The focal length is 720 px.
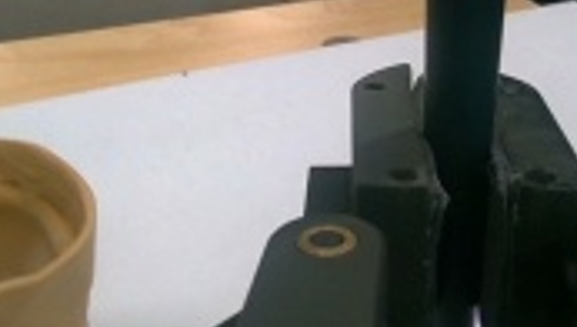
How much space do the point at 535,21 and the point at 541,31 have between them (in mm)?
19

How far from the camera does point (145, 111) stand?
38.2 cm

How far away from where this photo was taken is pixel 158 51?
476mm

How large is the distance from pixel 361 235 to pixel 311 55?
15.53 inches

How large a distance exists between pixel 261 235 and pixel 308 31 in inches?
9.95

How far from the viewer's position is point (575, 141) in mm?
421

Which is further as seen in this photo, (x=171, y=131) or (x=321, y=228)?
(x=171, y=131)

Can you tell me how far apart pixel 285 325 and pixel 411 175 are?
2.5cm

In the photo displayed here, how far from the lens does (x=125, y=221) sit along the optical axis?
313mm

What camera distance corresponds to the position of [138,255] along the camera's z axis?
0.298 meters

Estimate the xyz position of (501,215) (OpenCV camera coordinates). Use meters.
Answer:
(0.024, 0.006, 0.080)

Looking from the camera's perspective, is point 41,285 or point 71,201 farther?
point 71,201

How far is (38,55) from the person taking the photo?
0.450 metres

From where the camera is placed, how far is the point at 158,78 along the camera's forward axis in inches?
16.11

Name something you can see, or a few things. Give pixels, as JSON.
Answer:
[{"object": "dark pencil", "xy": [468, 25]}]

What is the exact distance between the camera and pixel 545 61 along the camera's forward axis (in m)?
0.508

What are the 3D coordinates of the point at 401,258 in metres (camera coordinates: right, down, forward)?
(0.013, 0.010, 0.080)

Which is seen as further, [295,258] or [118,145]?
[118,145]
